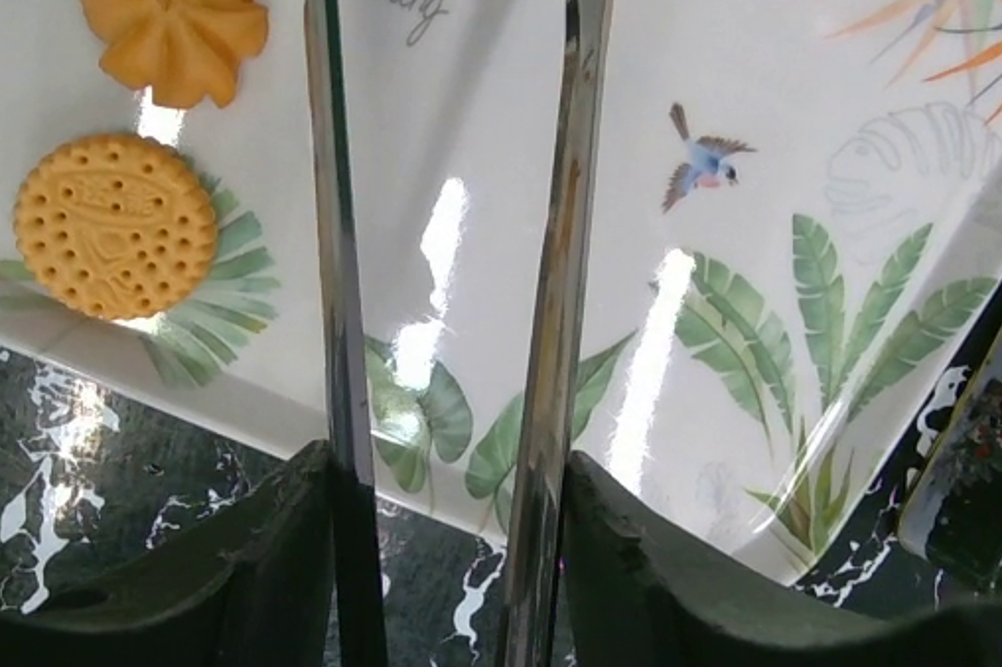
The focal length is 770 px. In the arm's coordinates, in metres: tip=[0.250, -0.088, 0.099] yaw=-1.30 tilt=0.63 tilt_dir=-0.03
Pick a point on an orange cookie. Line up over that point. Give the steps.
Orange cookie: pixel (113, 214)
Where the gripper would land: (399, 350)
Gap right in the picture ≈ -0.072 m
Gap up in the picture ≈ 0.042 m
Picture right, in the arm's axes = (cos(yaw), sin(yaw)) = (cos(-1.30), sin(-1.30)) = (0.267, -0.964)
Picture up, in the arm's axes = (-sin(yaw), cos(yaw)) = (0.964, 0.267)
Move = gap right × picture right + gap up × picture up = -0.072 × (0.267, -0.964) + 0.042 × (0.964, 0.267) = (0.021, 0.081) m
Goal = tip + move = (0.250, -0.088) + (0.021, 0.081) = (0.271, -0.007) m
Length of the move = √(0.021² + 0.081²) = 0.084 m
Lined up to begin with (within 0.02 m)? 0.084 ≥ 0.02, so no
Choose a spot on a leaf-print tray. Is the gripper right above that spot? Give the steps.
Leaf-print tray: pixel (845, 115)
Where the gripper would land: (399, 350)
Gap right in the picture ≈ 0.140 m
Gap up in the picture ≈ 0.070 m
Picture right, in the arm's axes = (cos(yaw), sin(yaw)) = (cos(-1.30), sin(-1.30)) = (0.267, -0.964)
Picture up, in the arm's axes = (-sin(yaw), cos(yaw)) = (0.964, 0.267)
Move = gap right × picture right + gap up × picture up = 0.140 × (0.267, -0.964) + 0.070 × (0.964, 0.267) = (0.105, -0.116) m
Goal = tip + move = (0.250, -0.088) + (0.105, -0.116) = (0.355, -0.204) m
Length of the move = √(0.105² + (-0.116)²) = 0.156 m
Lined up (within 0.02 m)? 0.156 ≥ 0.02, so no
